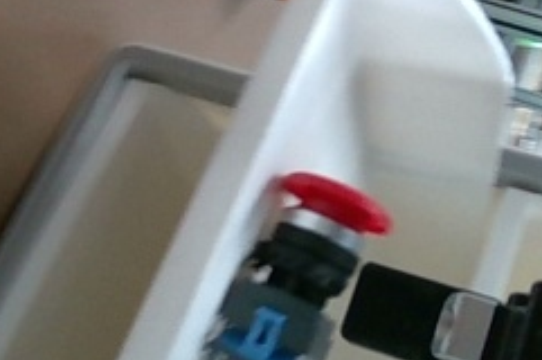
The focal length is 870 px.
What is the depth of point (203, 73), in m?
0.445
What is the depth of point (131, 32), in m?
0.479
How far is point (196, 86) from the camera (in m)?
0.448
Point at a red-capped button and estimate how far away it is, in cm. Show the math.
Pixel: (327, 196)
Edge pixels: (283, 176), (391, 227)
Apparent size = √((391 - 283)² + (227 - 176)²) = 119 px
Physical size ≈ 3.6 cm
Distance from the camera = focal length · physical size / apparent size = 870 · 3.6 / 119 = 26.3 cm
